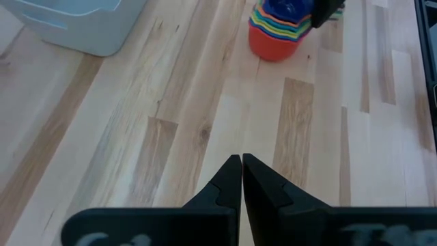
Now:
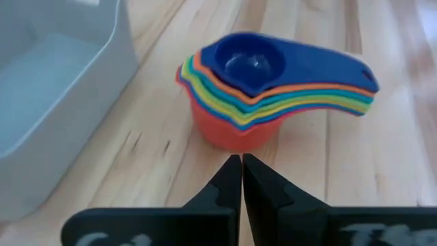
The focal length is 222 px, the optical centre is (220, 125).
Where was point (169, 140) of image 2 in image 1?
[179, 24]
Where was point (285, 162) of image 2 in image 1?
[242, 36]
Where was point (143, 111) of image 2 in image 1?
[161, 9]
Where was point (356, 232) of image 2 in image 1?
on the gripper
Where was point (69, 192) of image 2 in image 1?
[129, 46]
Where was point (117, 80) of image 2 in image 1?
out of view
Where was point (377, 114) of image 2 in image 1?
hidden
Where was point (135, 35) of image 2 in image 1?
out of view
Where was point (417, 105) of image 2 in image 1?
hidden
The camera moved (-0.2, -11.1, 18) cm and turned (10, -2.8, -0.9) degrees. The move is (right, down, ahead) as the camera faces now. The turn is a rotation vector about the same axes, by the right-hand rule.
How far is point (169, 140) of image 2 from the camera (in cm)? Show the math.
Match in image 1: (179, 24)
Lens distortion: small
Without the rotation = (179, 24) rotated by (-10, 2.8, 0.9) degrees = (193, 68)
Shift in y = 68 − 140 = -72 px
Pixels from centre = 68 − 125 = -57 px
Depth = (focal length × move down − pixels from centre × move ahead) / shift = (222 × (-11.1) − (-57) × 18) / (-72) = (-2464.2 − (-1026)) / (-72) = -1438.2 / (-72) = 20.0 cm
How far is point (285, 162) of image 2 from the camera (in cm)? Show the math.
Match in image 1: (242, 36)
Lens distortion: small
Without the rotation = (242, 36) rotated by (-10, 2.8, 0.9) degrees = (253, 78)
Shift in y = 78 − 162 = -84 px
Pixels from centre = 78 − 125 = -47 px
Depth = (focal length × move down − pixels from centre × move ahead) / shift = (222 × (-11.1) − (-47) × 18) / (-84) = (-2464.2 − (-846)) / (-84) = -1618.2 / (-84) = 19.3 cm
